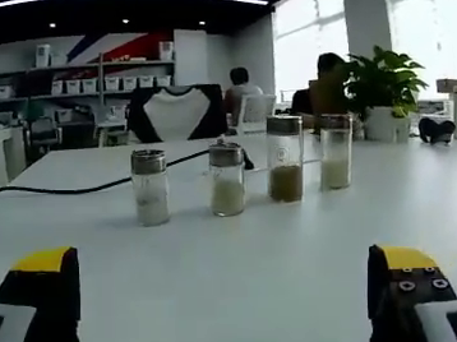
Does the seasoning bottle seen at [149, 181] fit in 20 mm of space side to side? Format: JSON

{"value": false}

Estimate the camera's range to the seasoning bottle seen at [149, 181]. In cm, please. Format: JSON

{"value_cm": 30.0}

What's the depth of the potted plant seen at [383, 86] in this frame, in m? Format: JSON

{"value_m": 0.855}

